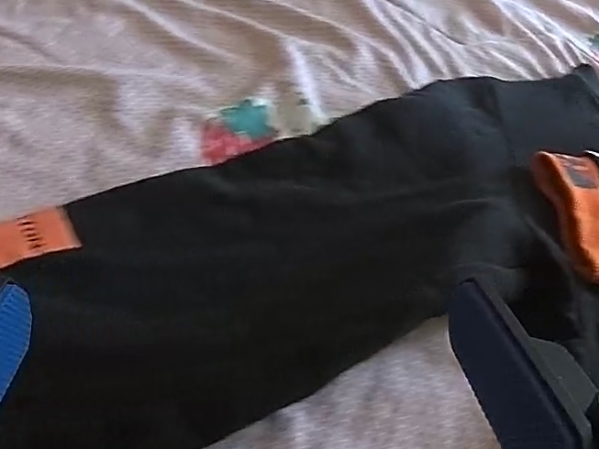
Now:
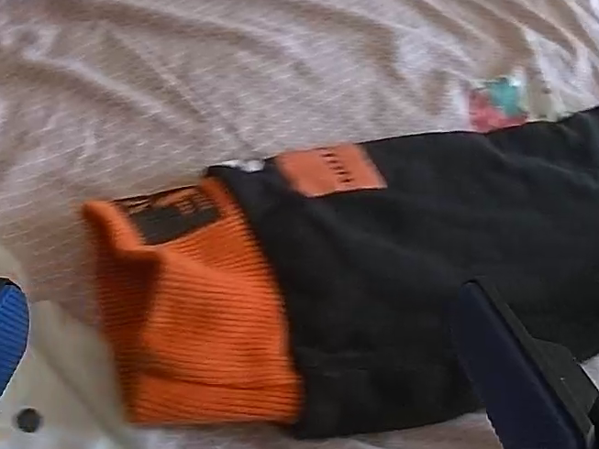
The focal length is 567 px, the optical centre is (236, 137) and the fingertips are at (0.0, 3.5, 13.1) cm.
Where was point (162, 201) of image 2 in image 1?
out of view
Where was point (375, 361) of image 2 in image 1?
[29, 421]
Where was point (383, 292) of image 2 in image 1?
[52, 355]
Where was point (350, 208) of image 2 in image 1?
[35, 274]
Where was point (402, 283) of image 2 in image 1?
[69, 343]
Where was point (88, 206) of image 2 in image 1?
out of view
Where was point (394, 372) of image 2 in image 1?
[50, 431]
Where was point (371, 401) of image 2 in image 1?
out of view
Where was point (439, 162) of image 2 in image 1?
[148, 209]
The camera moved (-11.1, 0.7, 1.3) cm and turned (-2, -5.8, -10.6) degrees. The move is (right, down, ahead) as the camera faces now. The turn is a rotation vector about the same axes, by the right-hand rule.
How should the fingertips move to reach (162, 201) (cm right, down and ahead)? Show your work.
In image 1: out of view, so can't triangulate
Depth ≈ 18.8 cm
Right of the camera = (x - centre x) · depth / focal length = (162 - 236) · 18.8 / 567 = -2.5 cm
Down from the camera = (y - centre y) · depth / focal length = (201 - 137) · 18.8 / 567 = 2.1 cm
From the fingertips = (right, down, depth) - fingertips = (-2.5, 2.1, 18.8) - (0.0, 3.5, 13.1) = (-2.5, -1.4, 5.7) cm
If I closed now, would that point be between the fingertips? no
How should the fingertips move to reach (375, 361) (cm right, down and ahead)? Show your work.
In image 1: (29, 421)
Lens distortion: too large to triangulate
Depth ≈ 16.6 cm
Right of the camera ≈ 4.4 cm
Down from the camera ≈ 7.1 cm
From the fingertips = (right, down, depth) - fingertips = (4.4, 7.1, 16.6) - (0.0, 3.5, 13.1) = (4.4, 3.6, 3.5) cm
If I closed now, would that point be between the fingertips? no
